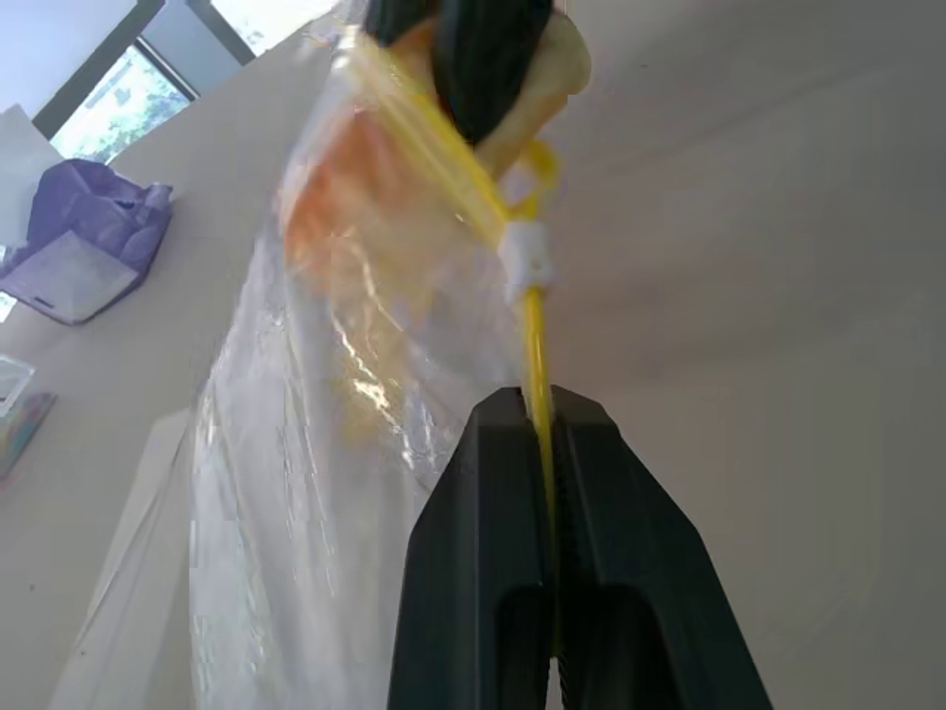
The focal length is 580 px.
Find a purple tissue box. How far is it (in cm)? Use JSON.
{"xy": [96, 230], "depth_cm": 40.9}
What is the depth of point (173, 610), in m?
0.220
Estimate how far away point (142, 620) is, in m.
0.227
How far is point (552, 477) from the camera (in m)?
0.076
